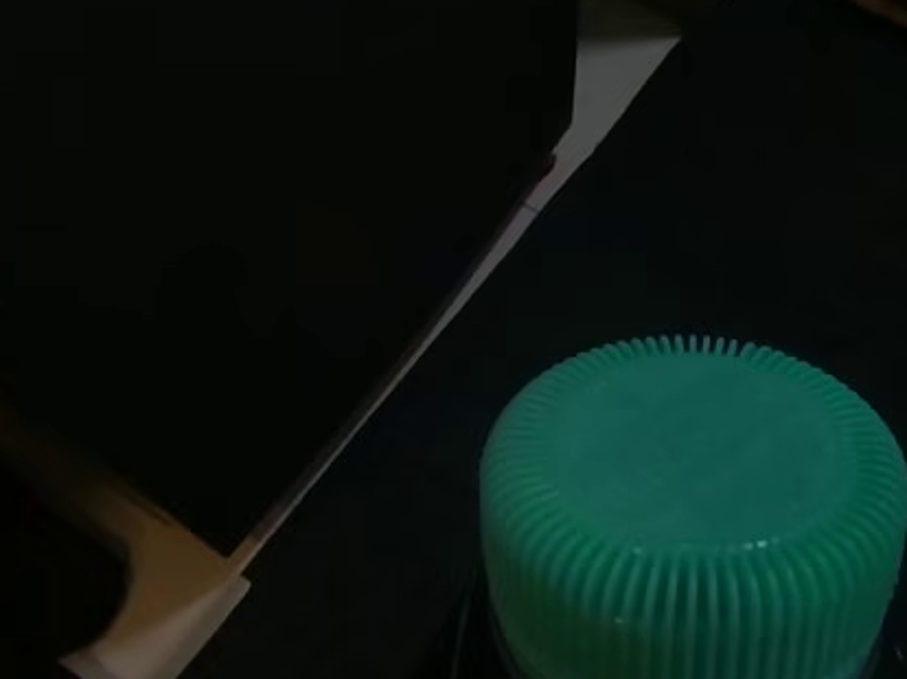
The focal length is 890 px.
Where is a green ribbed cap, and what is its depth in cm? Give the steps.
Location: (695, 500)
Opposite edges: (483, 511), (894, 580)
Size in pixels = sqrt((894 - 483)^2 + (580 - 511)^2) = 417 px
Actual size: about 3.1 cm
Distance = focal length * actual size / size in pixels = 890 * 3.1 / 417 = 6.6 cm
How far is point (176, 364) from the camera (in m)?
0.403
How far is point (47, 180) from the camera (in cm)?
29.8
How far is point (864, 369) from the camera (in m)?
0.657
